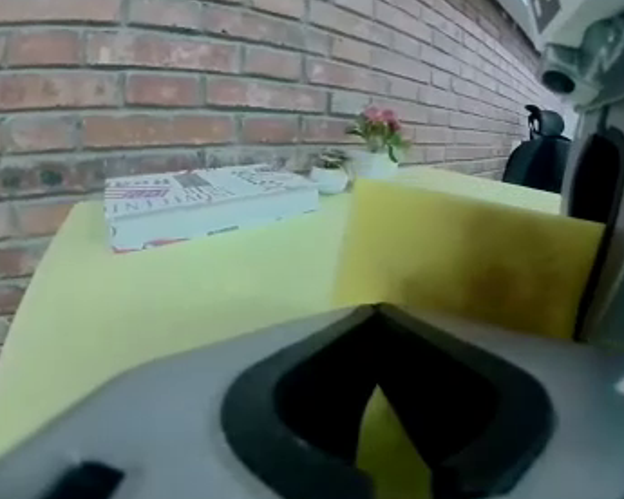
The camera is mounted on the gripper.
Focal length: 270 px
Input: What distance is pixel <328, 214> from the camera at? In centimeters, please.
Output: 35.3
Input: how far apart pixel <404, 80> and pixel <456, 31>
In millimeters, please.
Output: 344
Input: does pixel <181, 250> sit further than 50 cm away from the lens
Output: No.
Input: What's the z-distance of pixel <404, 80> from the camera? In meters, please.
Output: 0.574
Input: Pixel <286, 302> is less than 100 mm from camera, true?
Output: No.
